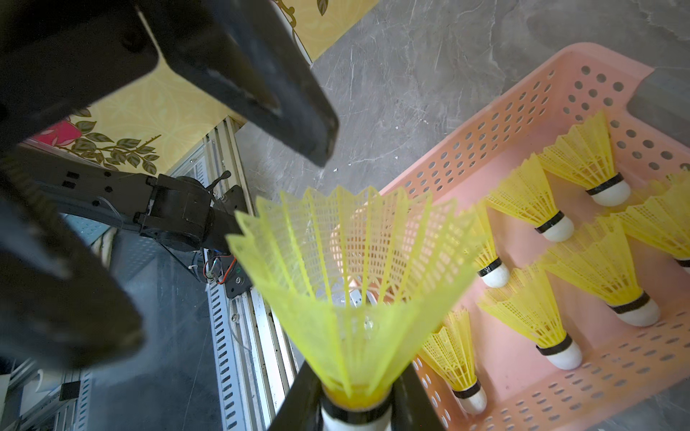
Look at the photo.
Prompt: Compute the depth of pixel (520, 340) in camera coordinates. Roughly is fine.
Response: Somewhere near 23 cm.

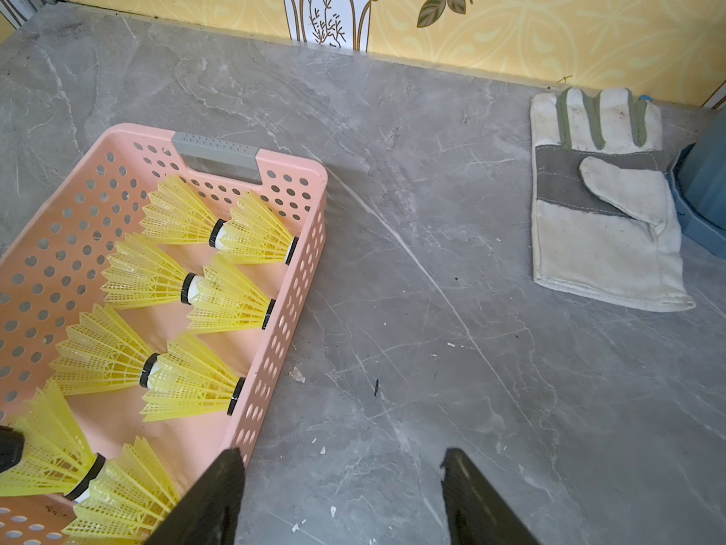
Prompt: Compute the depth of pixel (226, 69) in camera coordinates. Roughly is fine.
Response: Somewhere near 45 cm.

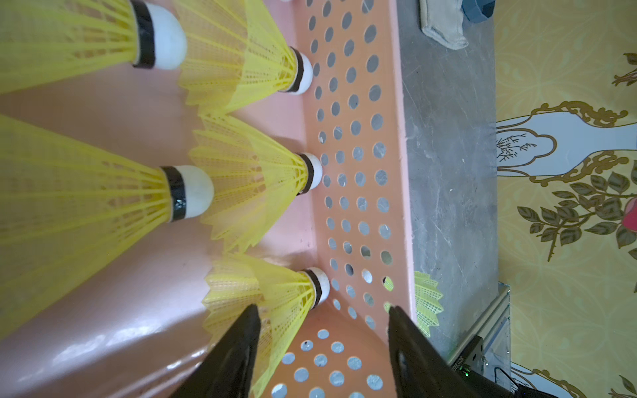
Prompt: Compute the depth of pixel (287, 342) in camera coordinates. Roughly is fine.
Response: Somewhere near 13 cm.

